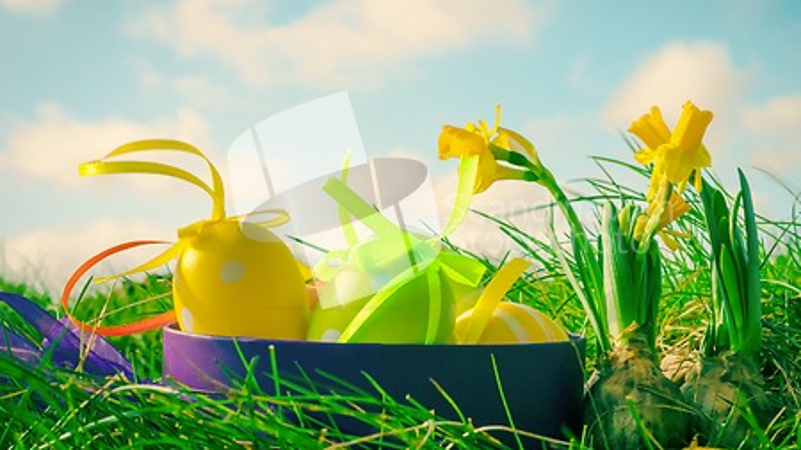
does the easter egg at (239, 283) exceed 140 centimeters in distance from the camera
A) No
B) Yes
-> A
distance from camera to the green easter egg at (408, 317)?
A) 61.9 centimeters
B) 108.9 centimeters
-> A
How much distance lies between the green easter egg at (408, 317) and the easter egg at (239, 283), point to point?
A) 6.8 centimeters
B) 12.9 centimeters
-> A
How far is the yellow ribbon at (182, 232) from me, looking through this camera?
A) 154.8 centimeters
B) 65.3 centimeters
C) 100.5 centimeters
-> B
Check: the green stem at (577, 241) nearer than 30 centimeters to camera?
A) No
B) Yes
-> A
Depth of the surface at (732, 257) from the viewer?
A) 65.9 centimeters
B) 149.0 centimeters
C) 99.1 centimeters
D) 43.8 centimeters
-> A
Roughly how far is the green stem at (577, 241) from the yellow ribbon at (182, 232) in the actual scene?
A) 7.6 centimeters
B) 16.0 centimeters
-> B
